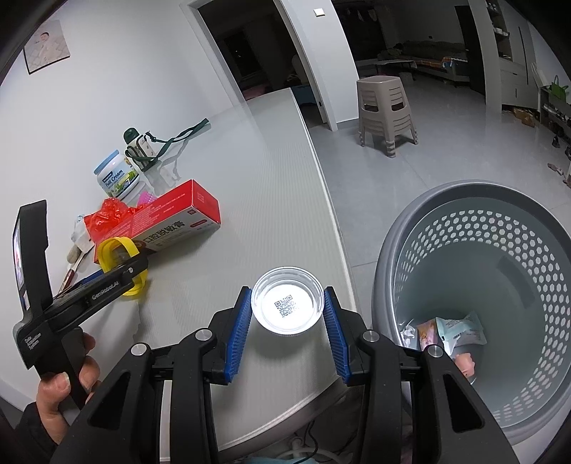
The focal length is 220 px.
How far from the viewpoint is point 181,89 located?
53.21 inches

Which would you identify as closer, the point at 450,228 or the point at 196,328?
the point at 196,328

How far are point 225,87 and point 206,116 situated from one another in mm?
362

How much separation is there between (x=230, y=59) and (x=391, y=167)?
4.91m

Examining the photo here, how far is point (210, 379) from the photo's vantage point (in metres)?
0.06

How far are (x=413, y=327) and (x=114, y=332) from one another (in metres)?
0.45

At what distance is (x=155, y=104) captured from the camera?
1039mm

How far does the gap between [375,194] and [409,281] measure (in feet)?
3.69

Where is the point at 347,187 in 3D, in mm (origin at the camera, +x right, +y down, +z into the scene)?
(395, -366, 1361)

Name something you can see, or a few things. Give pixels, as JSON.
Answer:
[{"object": "clear lid", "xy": [287, 305]}, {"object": "grey basket", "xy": [482, 286]}]

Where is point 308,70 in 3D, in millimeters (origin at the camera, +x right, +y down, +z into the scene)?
(214, -1732, 1689)

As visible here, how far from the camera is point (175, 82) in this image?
1.26 metres

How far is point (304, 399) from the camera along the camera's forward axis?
0.333 feet

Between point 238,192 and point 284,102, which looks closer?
point 238,192

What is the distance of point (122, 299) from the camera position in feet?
0.74

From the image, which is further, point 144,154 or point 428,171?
point 428,171

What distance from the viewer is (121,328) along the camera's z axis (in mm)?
190

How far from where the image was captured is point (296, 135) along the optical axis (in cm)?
33.9
